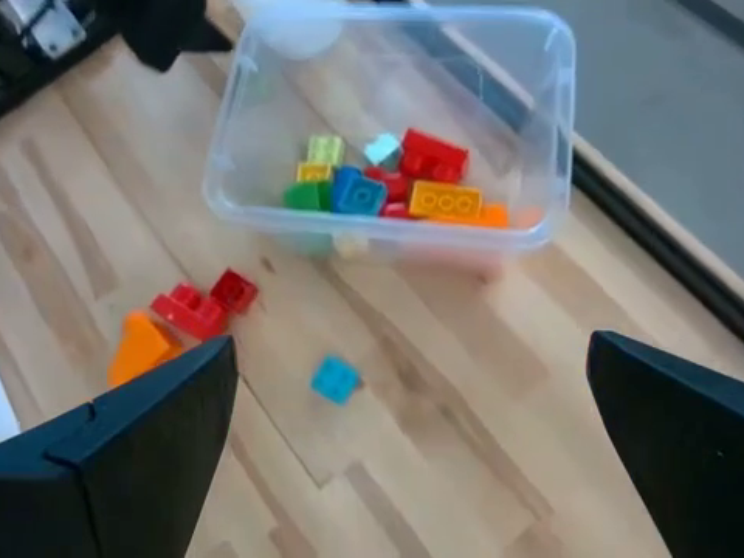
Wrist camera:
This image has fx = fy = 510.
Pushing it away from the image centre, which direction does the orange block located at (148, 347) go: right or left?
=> left
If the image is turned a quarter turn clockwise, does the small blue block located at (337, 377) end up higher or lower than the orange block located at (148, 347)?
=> lower
